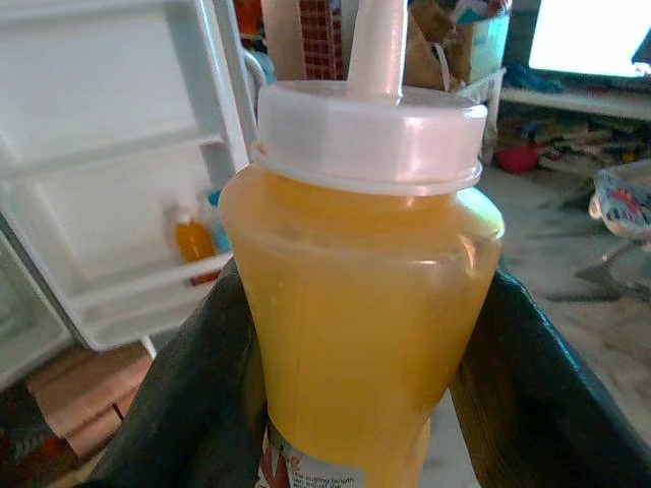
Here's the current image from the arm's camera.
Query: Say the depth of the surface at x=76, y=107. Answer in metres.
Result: 0.604
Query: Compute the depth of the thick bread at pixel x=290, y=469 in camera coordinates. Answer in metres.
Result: no thick bread visible
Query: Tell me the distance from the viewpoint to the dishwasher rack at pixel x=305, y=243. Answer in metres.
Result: not in frame
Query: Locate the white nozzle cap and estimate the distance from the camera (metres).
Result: x=368, y=138, 0.055 m
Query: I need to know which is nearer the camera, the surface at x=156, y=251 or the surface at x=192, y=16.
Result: surface at x=192, y=16
